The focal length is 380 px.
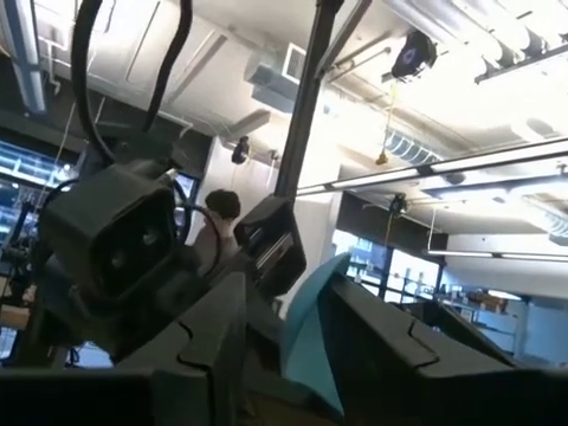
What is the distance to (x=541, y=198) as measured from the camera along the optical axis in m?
4.158

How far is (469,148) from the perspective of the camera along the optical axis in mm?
3814

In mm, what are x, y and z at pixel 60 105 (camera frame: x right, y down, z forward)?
(-2414, -1161, 3951)

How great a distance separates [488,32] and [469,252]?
12.857 ft

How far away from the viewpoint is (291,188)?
76.5cm

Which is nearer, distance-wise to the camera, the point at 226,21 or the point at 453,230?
the point at 226,21

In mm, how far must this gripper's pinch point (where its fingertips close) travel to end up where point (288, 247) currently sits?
137

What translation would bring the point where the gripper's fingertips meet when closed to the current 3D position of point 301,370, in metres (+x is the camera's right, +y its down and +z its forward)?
(0.004, 0.025, 0.000)

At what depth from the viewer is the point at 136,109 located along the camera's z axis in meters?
4.508

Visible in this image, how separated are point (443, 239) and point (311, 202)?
7.811ft

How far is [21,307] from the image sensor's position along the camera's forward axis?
1.616 meters

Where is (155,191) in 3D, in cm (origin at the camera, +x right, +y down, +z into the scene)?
(-5.9, -1.0, 17.3)

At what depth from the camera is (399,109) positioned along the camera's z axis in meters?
3.484

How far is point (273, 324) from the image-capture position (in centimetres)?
17.1

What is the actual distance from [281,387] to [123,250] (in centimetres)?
9.0

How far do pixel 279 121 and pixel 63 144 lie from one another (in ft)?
7.688

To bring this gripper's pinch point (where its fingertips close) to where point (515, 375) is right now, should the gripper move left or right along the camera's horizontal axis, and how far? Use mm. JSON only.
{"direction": "right", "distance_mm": 23}

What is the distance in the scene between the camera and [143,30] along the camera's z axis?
3.244 m

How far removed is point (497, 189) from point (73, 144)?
4345 millimetres

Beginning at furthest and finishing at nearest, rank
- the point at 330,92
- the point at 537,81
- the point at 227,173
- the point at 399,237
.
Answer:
the point at 399,237 → the point at 227,173 → the point at 330,92 → the point at 537,81

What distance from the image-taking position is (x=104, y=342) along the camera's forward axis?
18.6cm

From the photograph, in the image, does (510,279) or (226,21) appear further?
(510,279)

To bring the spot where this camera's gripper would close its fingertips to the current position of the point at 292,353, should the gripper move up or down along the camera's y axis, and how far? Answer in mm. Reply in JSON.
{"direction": "down", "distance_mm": 18}

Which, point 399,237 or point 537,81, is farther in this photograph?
point 399,237

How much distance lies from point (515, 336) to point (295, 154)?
5.287 metres

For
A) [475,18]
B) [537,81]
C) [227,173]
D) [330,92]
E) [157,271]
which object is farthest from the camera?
[227,173]

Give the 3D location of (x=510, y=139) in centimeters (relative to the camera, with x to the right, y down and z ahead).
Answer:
(198.9, -65.2, 354.2)
